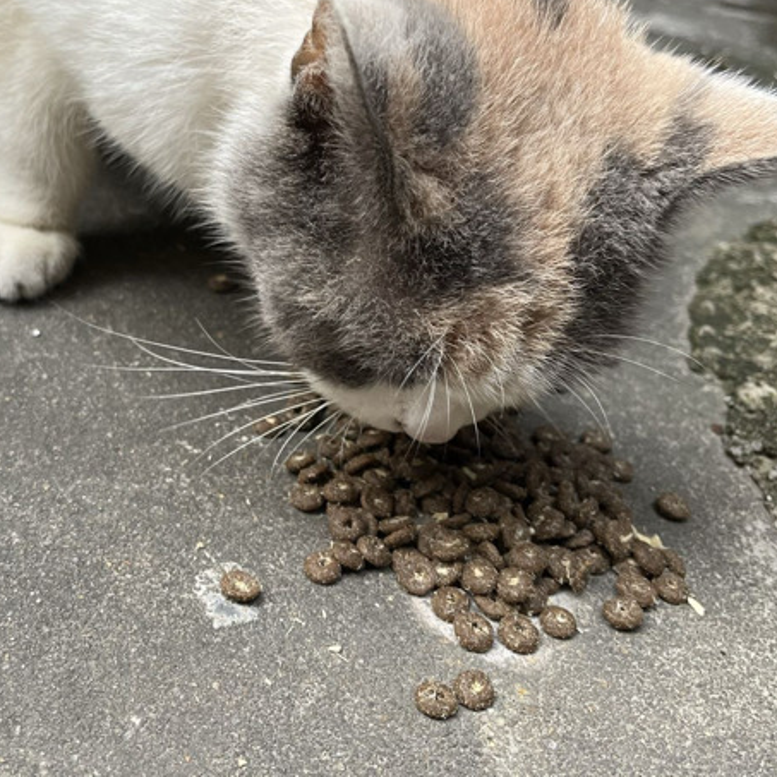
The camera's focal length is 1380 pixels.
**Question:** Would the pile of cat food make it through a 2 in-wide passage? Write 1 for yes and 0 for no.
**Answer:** 0

